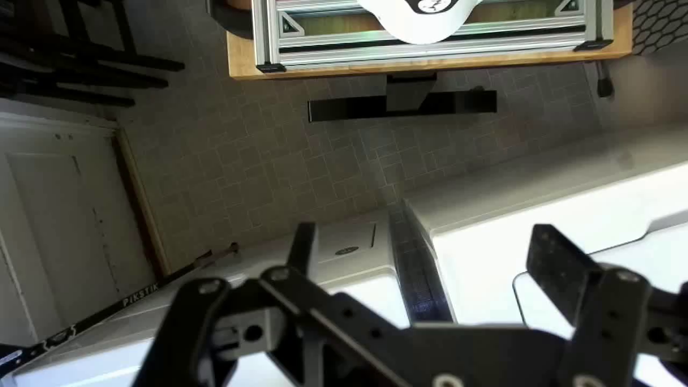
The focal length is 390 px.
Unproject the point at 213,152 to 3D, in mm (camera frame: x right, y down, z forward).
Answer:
(-500, -158, 1468)

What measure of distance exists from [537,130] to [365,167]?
0.60 m

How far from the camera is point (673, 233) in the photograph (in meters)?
0.50

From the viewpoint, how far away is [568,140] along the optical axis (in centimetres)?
131.7

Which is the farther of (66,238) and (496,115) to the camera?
(496,115)

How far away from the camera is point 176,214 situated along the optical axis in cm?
148.3

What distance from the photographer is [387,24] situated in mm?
528

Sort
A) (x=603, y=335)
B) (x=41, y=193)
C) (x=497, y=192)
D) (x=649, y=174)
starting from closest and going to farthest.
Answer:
1. (x=603, y=335)
2. (x=649, y=174)
3. (x=497, y=192)
4. (x=41, y=193)

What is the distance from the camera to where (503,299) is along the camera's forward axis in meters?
0.53

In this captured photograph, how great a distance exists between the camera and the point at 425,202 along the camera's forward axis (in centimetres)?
87.3

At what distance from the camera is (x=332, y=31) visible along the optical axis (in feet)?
1.95

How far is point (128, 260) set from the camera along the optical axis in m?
1.28

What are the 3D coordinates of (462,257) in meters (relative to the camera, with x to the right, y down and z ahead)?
(0.154, 0.084, 0.527)

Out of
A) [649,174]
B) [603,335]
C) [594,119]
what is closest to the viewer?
[603,335]

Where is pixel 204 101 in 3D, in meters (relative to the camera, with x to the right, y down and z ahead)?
(-0.529, -0.345, 1.461)

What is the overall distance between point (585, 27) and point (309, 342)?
25.64 inches

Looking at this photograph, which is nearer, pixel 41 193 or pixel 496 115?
pixel 41 193

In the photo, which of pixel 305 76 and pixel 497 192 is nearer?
pixel 305 76

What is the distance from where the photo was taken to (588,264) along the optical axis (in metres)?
0.12

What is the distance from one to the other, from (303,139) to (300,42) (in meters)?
0.85

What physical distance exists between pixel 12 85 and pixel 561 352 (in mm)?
1402

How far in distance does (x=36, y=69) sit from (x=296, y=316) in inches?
56.42

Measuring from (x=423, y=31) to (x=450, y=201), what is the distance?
13.39 inches
